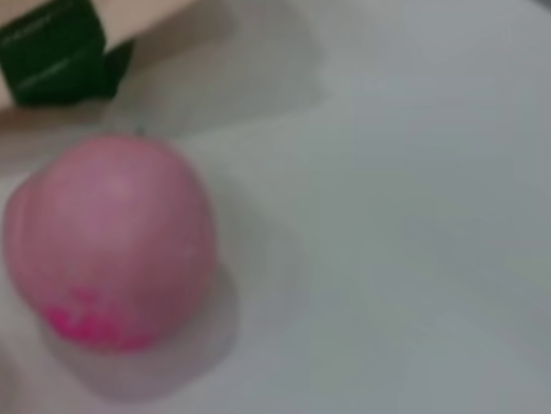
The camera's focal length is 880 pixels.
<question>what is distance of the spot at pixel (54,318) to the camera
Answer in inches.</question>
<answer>9.2 in</answer>
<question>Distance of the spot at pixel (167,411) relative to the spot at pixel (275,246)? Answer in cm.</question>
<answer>6.7 cm</answer>
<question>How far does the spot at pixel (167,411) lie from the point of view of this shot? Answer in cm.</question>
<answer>25.4 cm</answer>
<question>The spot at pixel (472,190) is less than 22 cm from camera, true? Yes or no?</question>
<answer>No</answer>
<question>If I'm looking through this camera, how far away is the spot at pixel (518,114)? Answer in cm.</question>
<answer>32.9 cm</answer>
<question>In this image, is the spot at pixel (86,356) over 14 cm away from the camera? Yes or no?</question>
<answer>Yes</answer>
